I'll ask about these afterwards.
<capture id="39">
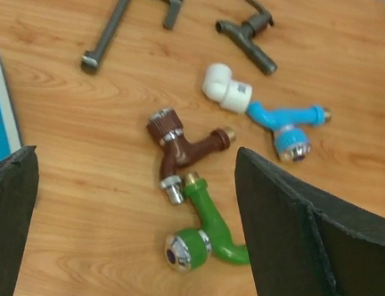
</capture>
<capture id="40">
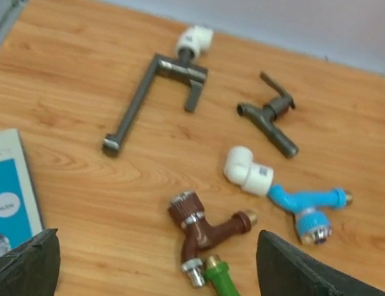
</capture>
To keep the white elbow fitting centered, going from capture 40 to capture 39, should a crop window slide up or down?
Up.
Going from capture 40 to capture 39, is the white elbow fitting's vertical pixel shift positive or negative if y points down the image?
Negative.
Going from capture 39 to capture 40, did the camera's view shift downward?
No.
